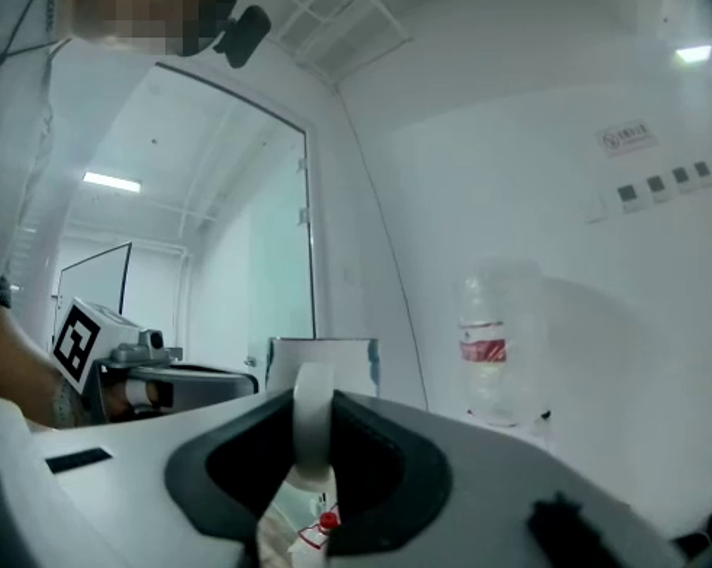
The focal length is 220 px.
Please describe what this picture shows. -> A dark two-fingered gripper holds a white, rounded object in a white-walled room, with a person's arm and a second device bearing a black-and-white marker on the left and a large clear bottle on the right.
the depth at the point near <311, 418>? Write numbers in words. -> Nine centimetres
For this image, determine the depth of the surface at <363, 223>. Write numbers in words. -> One hundred twelve centimetres
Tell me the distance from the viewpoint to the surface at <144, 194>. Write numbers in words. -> Two hundred twenty-seven centimetres
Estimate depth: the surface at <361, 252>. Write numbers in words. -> One hundred ten centimetres
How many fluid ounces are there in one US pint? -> There are 16 US fluid ounces in one US pint.
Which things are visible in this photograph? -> A gripper, a white object between its fingers, a large clear bottle, a black-and-white square marker, part of a person, a glass panel and ceiling lights are visible.
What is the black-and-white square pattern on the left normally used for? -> Visual tracking and position estimation
